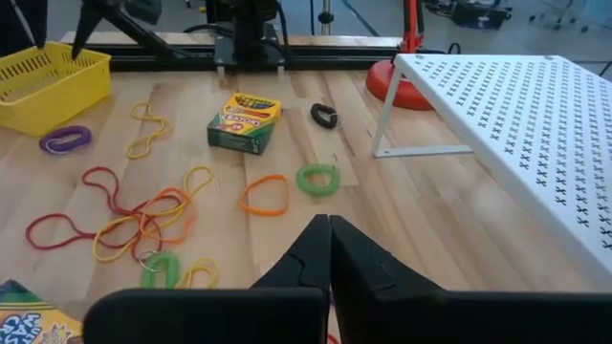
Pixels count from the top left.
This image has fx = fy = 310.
In this image, the depth of the spot at column 507, row 102 is roughly 10.8 inches.
The 3D distance between the spot at column 467, row 286 and the spot at column 120, row 108 comes to 19.7 inches.
The depth of the spot at column 408, row 291 is 2.2 inches.
Looking through the camera, the spot at column 467, row 286 is about 11.5 inches away.
From the viewpoint of this photo, the spot at column 256, row 203 is 13.6 inches away.
Of the spot at column 163, row 144 and the spot at column 292, row 237, the camera is farther from the spot at column 163, row 144.
